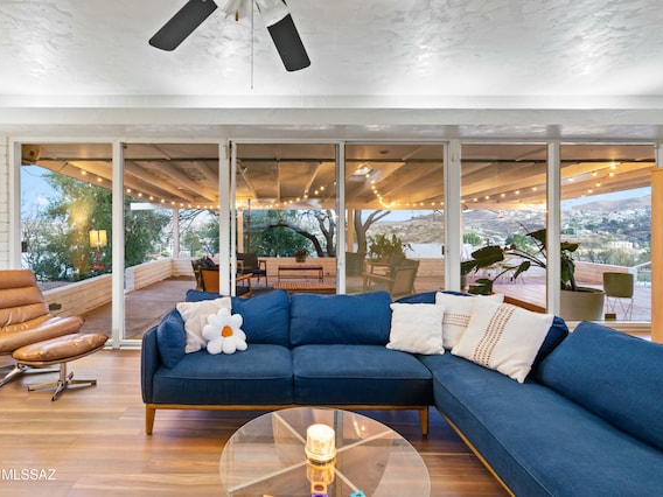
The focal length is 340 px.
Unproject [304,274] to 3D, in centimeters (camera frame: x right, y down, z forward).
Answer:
(-35, 33, 431)

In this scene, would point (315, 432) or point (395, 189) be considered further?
point (395, 189)

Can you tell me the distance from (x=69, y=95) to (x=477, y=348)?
4550mm

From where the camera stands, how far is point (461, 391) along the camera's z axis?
78.4 inches

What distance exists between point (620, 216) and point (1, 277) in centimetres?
709

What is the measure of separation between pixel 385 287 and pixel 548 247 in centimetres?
205

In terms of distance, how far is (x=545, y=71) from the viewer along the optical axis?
3079 mm

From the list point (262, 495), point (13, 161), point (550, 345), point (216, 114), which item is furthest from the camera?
point (13, 161)

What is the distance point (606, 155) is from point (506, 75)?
222cm

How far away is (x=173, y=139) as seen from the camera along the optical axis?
3971mm

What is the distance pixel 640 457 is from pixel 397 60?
295cm

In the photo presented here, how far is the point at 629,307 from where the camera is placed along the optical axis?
4.49m

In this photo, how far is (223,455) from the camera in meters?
1.55

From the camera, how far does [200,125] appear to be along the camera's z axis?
347 cm

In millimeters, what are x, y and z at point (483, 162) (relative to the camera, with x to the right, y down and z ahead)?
(1906, -1073, 4280)

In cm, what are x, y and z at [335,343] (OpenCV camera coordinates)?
(3, 79, 283)

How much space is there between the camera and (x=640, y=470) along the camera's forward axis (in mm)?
1286

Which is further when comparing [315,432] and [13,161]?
[13,161]

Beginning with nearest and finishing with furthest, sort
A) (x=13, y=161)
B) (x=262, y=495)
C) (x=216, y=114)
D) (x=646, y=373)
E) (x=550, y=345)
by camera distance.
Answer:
(x=262, y=495) → (x=646, y=373) → (x=550, y=345) → (x=216, y=114) → (x=13, y=161)

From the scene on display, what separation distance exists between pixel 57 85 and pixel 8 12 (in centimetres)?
123

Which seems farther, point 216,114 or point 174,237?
point 174,237

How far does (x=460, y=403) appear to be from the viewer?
6.33ft

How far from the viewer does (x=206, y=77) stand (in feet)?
10.4
